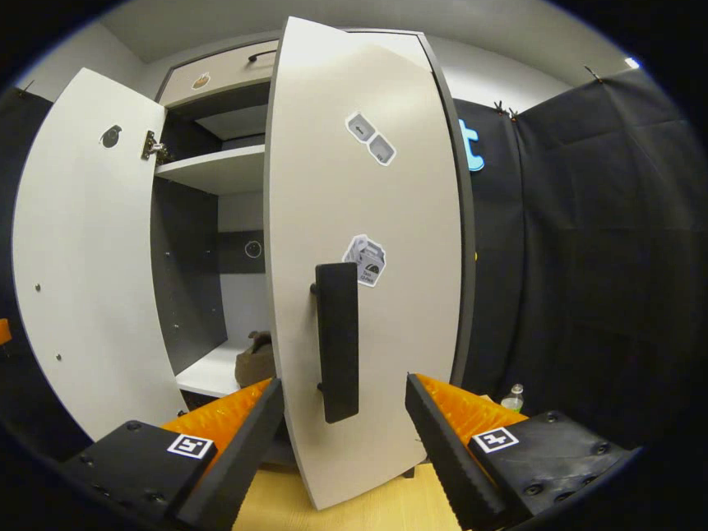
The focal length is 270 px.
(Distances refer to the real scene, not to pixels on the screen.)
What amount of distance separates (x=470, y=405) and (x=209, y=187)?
24.60 inches

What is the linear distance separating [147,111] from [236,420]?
503 millimetres

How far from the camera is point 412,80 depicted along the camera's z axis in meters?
0.297

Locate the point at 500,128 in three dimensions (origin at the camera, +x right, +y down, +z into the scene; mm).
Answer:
(744, -764, 1000)

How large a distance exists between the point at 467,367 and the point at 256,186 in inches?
44.83

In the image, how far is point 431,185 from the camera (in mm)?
309

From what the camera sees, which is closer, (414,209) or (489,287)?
(414,209)

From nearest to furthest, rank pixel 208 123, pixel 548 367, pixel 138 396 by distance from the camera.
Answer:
pixel 138 396, pixel 208 123, pixel 548 367

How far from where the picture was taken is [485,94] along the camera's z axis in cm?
100.5

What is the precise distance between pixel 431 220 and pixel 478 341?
956 mm

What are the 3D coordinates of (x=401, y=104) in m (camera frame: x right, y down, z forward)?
(0.067, -0.241, 0.286)

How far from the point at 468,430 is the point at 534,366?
1.186m

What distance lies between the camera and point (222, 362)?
487 millimetres

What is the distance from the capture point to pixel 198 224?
0.522 m

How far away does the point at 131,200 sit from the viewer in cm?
28.3

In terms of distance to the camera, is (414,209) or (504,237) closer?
(414,209)

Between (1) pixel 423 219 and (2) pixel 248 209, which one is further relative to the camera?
(2) pixel 248 209

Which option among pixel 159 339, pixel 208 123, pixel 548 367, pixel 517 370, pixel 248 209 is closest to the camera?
pixel 159 339

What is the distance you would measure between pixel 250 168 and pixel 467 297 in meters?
0.432

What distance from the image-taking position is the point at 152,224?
1.151 ft

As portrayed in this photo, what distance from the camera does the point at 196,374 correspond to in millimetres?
413

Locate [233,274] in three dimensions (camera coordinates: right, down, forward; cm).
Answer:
(-31.7, 2.9, 64.2)

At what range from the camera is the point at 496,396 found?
3.479ft
